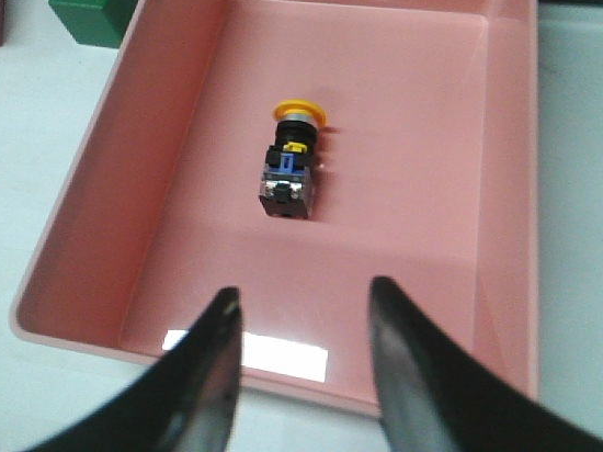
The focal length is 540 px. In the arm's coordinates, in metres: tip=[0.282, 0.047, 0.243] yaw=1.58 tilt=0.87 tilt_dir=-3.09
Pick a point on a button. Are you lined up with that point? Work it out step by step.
Button: pixel (291, 160)
Spot straight below the gripper: (333, 402)
Error right in the picture ≈ -0.023 m
Error up in the picture ≈ 0.149 m
Picture right, in the arm's axes = (cos(yaw), sin(yaw)) = (cos(1.58), sin(1.58)) = (-0.009, 1.000)
Picture up, in the arm's axes = (-sin(yaw), cos(yaw)) = (-1.000, -0.009)
Move = error right * picture right + error up * picture up = -0.023 * (-0.009, 1.000) + 0.149 * (-1.000, -0.009) = (-0.149, -0.024) m
Goal = tip + move = (0.282, 0.047) + (-0.149, -0.024) = (0.133, 0.023) m
Distance to move = sqrt((-0.149)^2 + (-0.024)^2) = 0.151 m
Lined up (within 0.02 m)? 0.151 >= 0.02, so no
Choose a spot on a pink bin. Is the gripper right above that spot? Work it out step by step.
Pink bin: pixel (95, 151)
Spot straight below the gripper: (333, 402)
Error right in the picture ≈ -0.126 m
Error up in the picture ≈ 0.131 m
Picture right, in the arm's axes = (cos(yaw), sin(yaw)) = (cos(1.58), sin(1.58)) = (-0.009, 1.000)
Picture up, in the arm's axes = (-sin(yaw), cos(yaw)) = (-1.000, -0.009)
Move = error right * picture right + error up * picture up = -0.126 * (-0.009, 1.000) + 0.131 * (-1.000, -0.009) = (-0.130, -0.127) m
Goal = tip + move = (0.282, 0.047) + (-0.130, -0.127) = (0.152, -0.080) m
Distance to move = sqrt((-0.130)^2 + (-0.127)^2) = 0.182 m
Lined up (within 0.02 m)? 0.182 >= 0.02, so no
